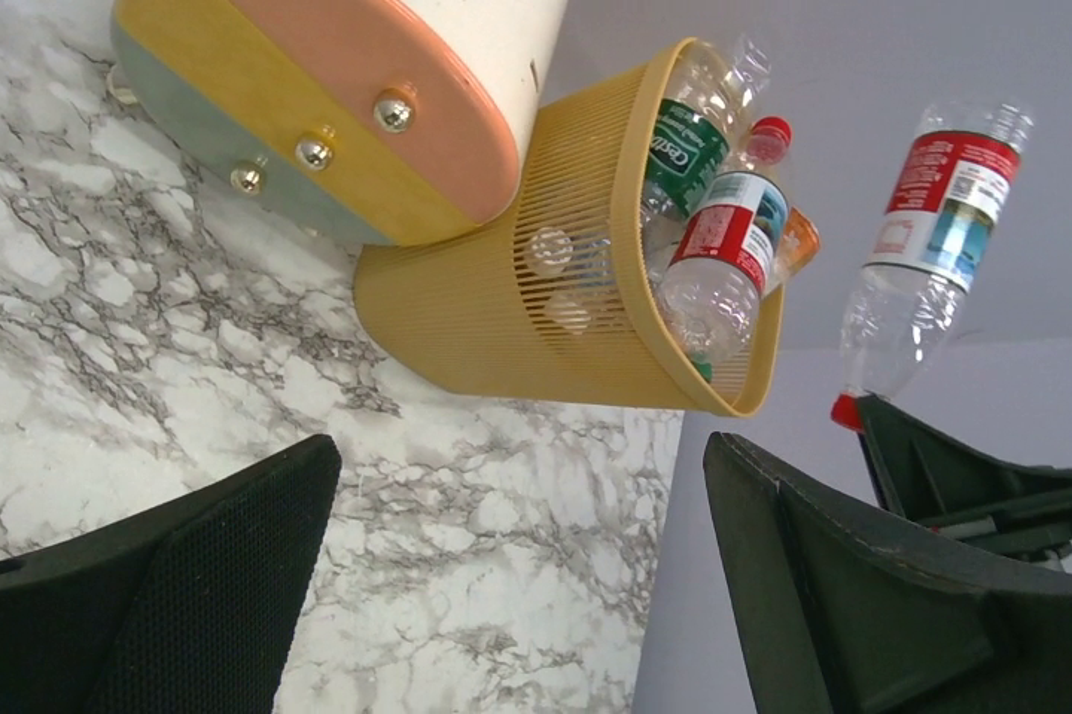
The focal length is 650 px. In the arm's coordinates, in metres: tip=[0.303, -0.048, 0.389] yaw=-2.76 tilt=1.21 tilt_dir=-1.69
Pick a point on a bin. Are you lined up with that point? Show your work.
Bin: pixel (511, 311)
Spot straight below the gripper: (25, 431)
Offset right in the image ≈ 0.228 m
Offset up in the image ≈ 0.082 m
Image right, in the arm's axes = (cos(yaw), sin(yaw)) = (cos(-2.76), sin(-2.76)) = (-0.928, -0.372)
Image up, in the arm's axes = (-sin(yaw), cos(yaw)) = (0.372, -0.928)
Move = offset right × image right + offset up × image up = 0.228 × (-0.928, -0.372) + 0.082 × (0.372, -0.928) = (-0.181, -0.161) m
Target = tip + move = (0.303, -0.048) + (-0.181, -0.161) = (0.122, -0.209) m
Length of the move = √((-0.181)² + (-0.161)²) = 0.242 m
Lined up (within 0.02 m)? 0.242 ≥ 0.02, so no
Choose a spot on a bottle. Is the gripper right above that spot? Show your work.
Bottle: pixel (959, 171)
Spot straight below the gripper: (25, 431)
Offset right in the image ≈ 0.339 m
Offset up in the image ≈ 0.156 m
Image right, in the arm's axes = (cos(yaw), sin(yaw)) = (cos(-2.76), sin(-2.76)) = (-0.928, -0.372)
Image up, in the arm's axes = (-sin(yaw), cos(yaw)) = (0.372, -0.928)
Move = offset right × image right + offset up × image up = 0.339 × (-0.928, -0.372) + 0.156 × (0.372, -0.928) = (-0.257, -0.271) m
Target = tip + move = (0.303, -0.048) + (-0.257, -0.271) = (0.046, -0.319) m
Length of the move = √((-0.257)² + (-0.271)²) = 0.373 m
Lined up (within 0.02 m)? 0.373 ≥ 0.02, so no
